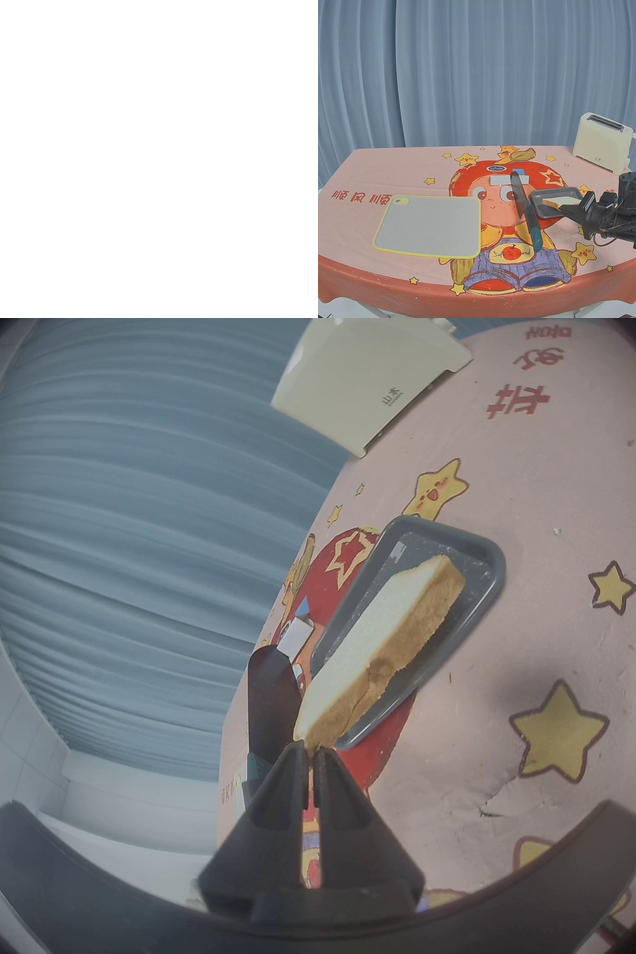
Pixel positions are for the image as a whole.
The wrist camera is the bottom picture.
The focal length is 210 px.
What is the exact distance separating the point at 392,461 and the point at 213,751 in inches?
103.29

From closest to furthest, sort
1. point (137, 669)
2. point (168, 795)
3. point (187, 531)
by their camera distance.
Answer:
point (187, 531)
point (137, 669)
point (168, 795)

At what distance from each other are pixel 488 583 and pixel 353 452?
313mm

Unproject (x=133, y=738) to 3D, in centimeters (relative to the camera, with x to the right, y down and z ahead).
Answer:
(-193.4, 108.2, 167.9)

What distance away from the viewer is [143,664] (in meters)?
1.115

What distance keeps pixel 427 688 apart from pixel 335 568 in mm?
187

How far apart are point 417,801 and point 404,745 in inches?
1.23

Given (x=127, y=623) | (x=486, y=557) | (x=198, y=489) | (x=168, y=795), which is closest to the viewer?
(x=486, y=557)

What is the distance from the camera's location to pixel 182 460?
0.571m

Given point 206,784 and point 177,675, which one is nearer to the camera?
point 177,675

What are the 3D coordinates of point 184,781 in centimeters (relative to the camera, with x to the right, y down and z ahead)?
(-203.7, 224.3, 258.6)

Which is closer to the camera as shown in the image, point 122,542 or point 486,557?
point 486,557

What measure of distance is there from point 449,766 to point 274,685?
173 millimetres

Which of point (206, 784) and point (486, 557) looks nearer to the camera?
point (486, 557)

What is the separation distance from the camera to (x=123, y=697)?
50.26 inches

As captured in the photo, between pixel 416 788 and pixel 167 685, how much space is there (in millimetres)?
1614

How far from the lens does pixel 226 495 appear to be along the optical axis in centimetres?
69.4

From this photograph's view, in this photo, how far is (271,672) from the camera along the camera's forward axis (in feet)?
0.763

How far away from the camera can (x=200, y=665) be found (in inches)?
47.23

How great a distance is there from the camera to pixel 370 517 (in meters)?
0.210

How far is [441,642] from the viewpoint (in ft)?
0.328

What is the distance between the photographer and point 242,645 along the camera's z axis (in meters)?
1.147

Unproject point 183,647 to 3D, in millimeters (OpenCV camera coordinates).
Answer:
(-749, 67, 1083)
